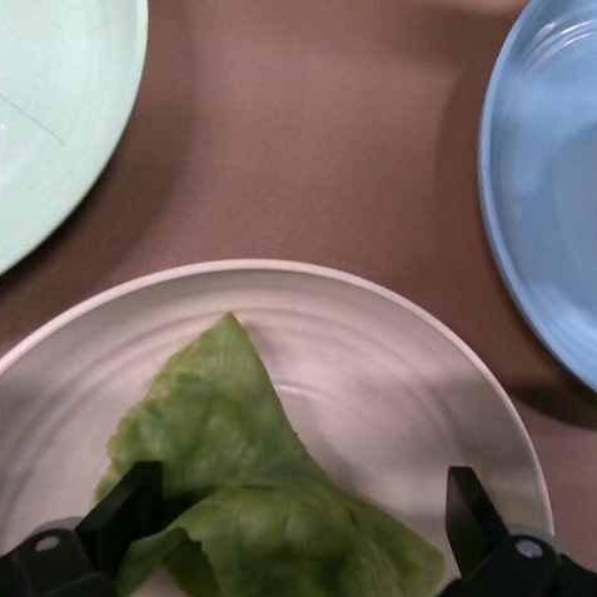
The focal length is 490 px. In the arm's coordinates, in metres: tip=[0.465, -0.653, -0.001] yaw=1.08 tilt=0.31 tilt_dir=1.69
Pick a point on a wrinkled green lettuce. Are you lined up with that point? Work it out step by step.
Wrinkled green lettuce: pixel (260, 528)
Going straight down, the gripper lands at: (305, 489)
Offset right in the image ≈ -0.018 m
Offset up in the image ≈ -0.003 m
Image right, in the arm's axes = (cos(yaw), sin(yaw)) = (cos(1.08), sin(1.08)) = (0.471, 0.882)
Image up, in the arm's axes = (-sin(yaw), cos(yaw)) = (-0.882, 0.471)
Move = offset right × image right + offset up × image up = -0.018 × (0.471, 0.882) + (-0.003) × (-0.882, 0.471) = (-0.006, -0.017) m
Goal = tip + move = (0.465, -0.653) + (-0.006, -0.017) = (0.459, -0.670) m
Distance to move = √((-0.006)² + (-0.017)²) = 0.018 m
Lined up (within 0.02 m)? 0.018 < 0.02, so yes
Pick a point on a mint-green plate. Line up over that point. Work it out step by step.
Mint-green plate: pixel (35, 80)
Going straight down, the gripper lands at: (305, 489)
Offset right in the image ≈ -0.086 m
Offset up in the image ≈ 0.135 m
Image right, in the arm's axes = (cos(yaw), sin(yaw)) = (cos(1.08), sin(1.08)) = (0.471, 0.882)
Image up, in the arm's axes = (-sin(yaw), cos(yaw)) = (-0.882, 0.471)
Move = offset right × image right + offset up × image up = -0.086 × (0.471, 0.882) + 0.135 × (-0.882, 0.471) = (-0.160, -0.012) m
Goal = tip + move = (0.465, -0.653) + (-0.160, -0.012) = (0.305, -0.665) m
Distance to move = √((-0.160)² + (-0.012)²) = 0.160 m
Already lined up (within 0.02 m)? 0.160 ≥ 0.02, so no
